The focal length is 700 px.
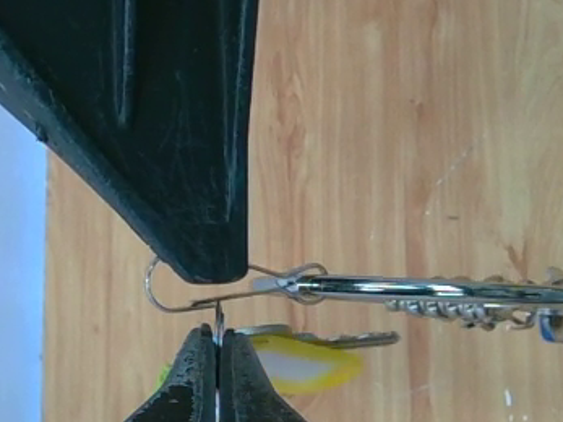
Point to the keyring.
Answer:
(435, 289)

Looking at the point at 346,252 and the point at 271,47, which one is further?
the point at 271,47

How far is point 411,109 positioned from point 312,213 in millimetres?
97

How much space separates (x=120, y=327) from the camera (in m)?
0.620

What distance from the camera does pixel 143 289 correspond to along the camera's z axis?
60.4 cm

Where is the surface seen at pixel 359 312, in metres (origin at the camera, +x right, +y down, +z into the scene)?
(0.049, 0.065, 0.451)

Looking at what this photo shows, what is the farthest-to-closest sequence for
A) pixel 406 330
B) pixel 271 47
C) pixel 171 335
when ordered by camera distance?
pixel 171 335 → pixel 271 47 → pixel 406 330

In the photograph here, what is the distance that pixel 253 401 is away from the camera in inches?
3.97

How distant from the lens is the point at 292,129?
0.508m

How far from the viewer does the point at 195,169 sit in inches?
5.30

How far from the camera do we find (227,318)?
532 mm

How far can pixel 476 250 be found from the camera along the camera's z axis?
1.337ft

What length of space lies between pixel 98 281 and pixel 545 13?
17.32 inches

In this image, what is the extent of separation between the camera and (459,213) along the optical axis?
416 mm

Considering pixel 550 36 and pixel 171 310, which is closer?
pixel 550 36

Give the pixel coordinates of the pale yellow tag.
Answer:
[310, 362]

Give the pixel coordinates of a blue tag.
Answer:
(557,328)

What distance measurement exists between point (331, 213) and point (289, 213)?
38mm

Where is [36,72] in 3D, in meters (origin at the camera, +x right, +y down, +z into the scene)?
(-0.043, -0.024, 0.121)

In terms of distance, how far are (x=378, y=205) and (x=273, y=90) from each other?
0.430 ft
